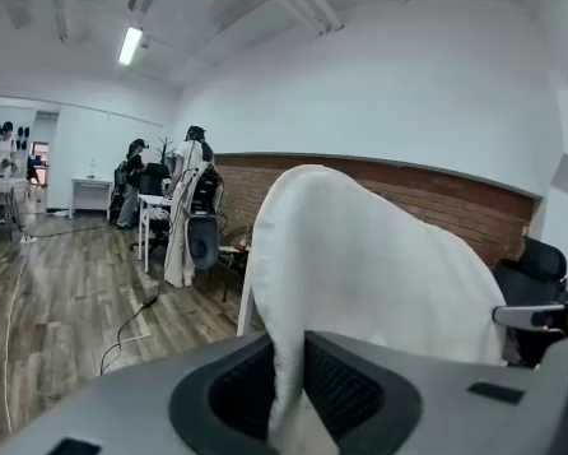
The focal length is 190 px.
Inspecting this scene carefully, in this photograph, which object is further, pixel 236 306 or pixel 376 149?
pixel 236 306

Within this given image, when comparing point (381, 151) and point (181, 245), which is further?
point (181, 245)

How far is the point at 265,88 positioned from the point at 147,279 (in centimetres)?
237.9

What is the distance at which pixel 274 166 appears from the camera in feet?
6.481

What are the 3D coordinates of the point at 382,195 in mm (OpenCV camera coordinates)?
(718, -237, 1304)

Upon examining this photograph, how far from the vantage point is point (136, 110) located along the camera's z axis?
10.267ft

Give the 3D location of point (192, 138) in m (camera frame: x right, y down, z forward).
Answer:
(-0.802, -0.791, 1.535)

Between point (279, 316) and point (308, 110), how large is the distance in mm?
1842

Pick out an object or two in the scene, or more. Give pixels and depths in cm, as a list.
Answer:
- cushion [368,278]: 13.8 cm

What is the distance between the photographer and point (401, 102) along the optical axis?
107.8 cm

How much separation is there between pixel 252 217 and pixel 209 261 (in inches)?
29.02

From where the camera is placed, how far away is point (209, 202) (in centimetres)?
160.9

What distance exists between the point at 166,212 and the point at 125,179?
54.92 inches

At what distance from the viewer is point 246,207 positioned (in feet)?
7.362

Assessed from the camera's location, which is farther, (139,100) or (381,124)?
(139,100)

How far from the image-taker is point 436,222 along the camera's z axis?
1.072 metres

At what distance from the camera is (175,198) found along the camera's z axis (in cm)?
151.9

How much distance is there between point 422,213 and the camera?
1130 mm
